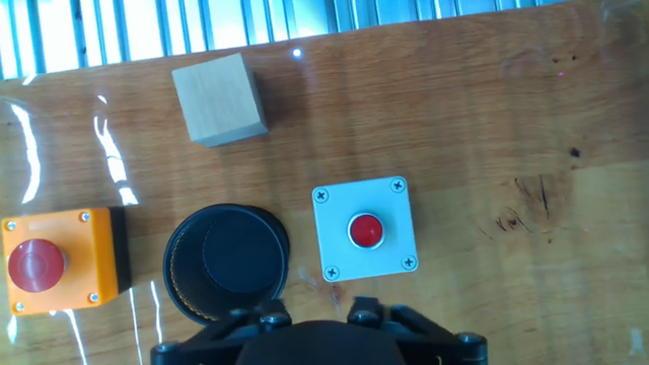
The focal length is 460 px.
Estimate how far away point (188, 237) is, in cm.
35.8
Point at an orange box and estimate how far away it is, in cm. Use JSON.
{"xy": [86, 231], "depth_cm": 36.3}
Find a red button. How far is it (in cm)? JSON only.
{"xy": [37, 262], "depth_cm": 33.6}
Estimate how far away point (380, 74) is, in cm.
43.7
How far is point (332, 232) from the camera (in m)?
0.349
